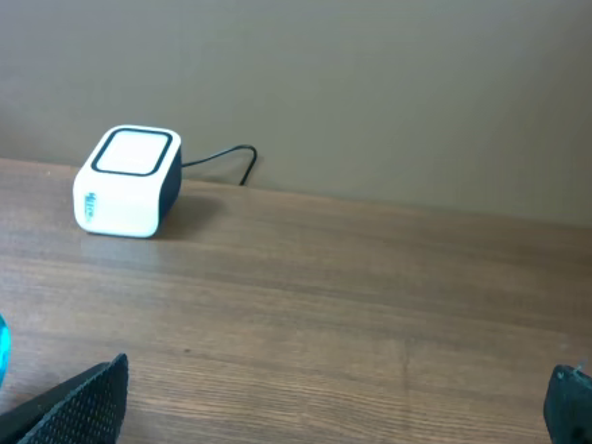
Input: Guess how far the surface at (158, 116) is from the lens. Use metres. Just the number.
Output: 0.618
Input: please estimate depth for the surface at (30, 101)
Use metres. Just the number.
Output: 0.630
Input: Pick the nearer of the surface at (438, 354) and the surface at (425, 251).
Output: surface at (438, 354)
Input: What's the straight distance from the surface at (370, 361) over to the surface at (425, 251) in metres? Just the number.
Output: 0.203
